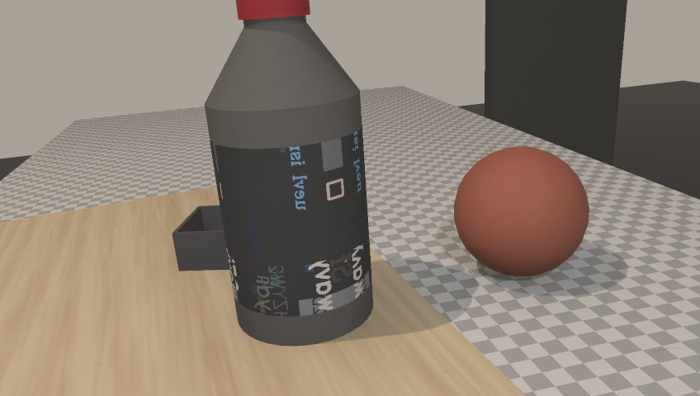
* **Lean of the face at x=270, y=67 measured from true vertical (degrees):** 34
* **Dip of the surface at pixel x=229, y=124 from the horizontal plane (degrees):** 90
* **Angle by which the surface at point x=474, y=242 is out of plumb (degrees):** 14
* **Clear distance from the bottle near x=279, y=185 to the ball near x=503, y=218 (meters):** 0.048
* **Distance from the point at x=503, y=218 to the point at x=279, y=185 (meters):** 0.108
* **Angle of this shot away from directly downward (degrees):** 71
